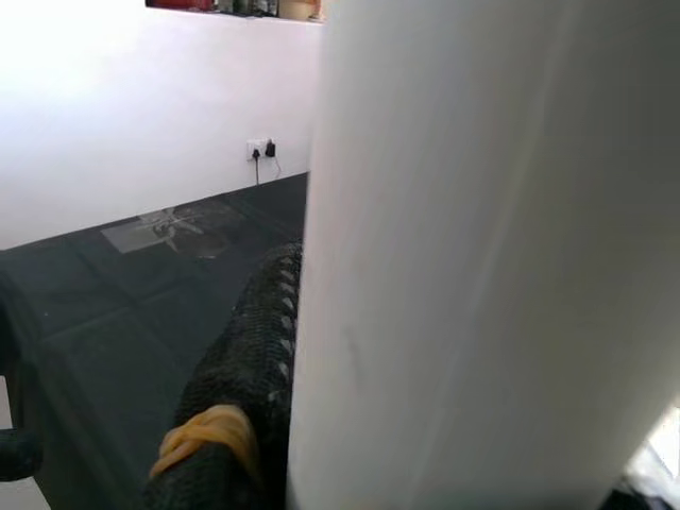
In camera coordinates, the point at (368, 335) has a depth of 61 mm.
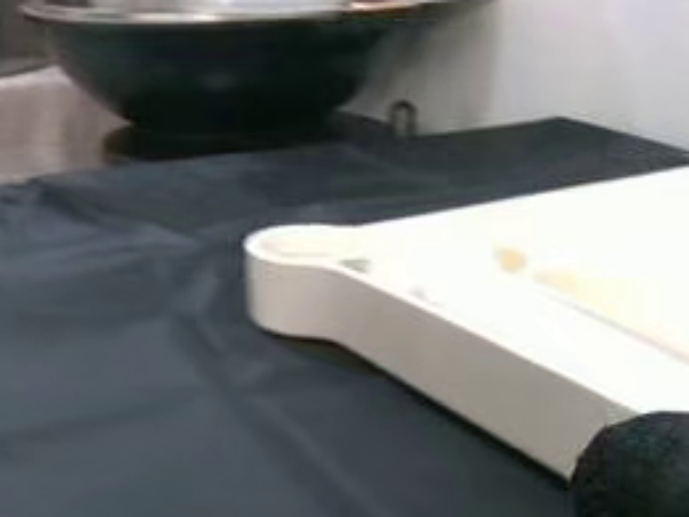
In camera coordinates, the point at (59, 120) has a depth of 1126 mm.
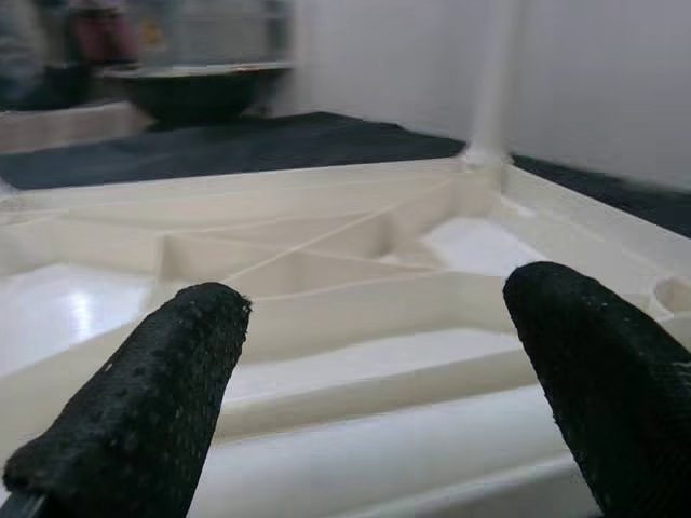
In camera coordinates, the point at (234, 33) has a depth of 875 mm.
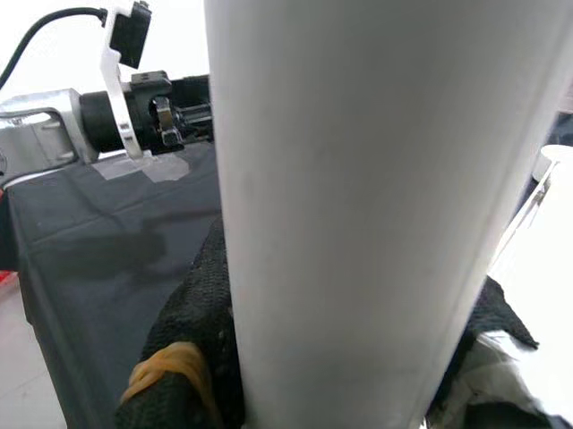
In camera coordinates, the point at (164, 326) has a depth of 61 mm.
